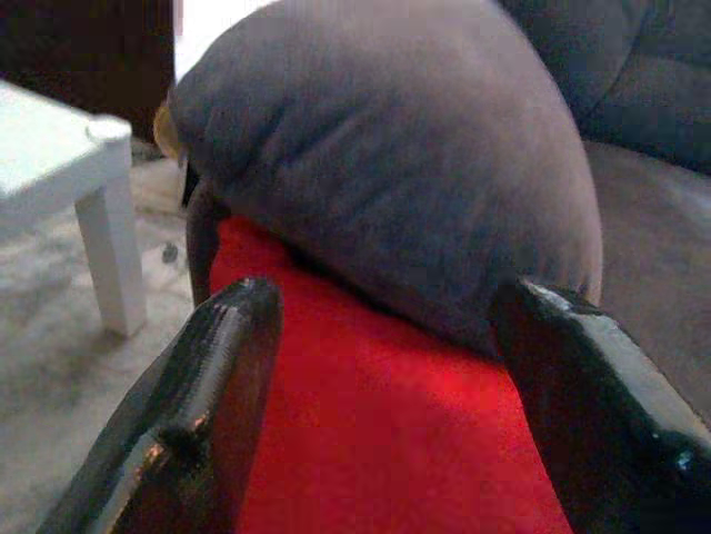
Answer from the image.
the spot at pixel x=322, y=227 camera distance:
20.2 centimeters.
the spot at pixel x=117, y=174 camera distance:
53.9 centimeters.
the spot at pixel x=583, y=35 camera distance:
59.8 centimeters.
the spot at pixel x=106, y=273 camera distance:
64.3 centimeters.
the spot at pixel x=296, y=497 camera distance:
19.2 centimeters.
the spot at pixel x=82, y=201 camera distance:
54.2 centimeters.
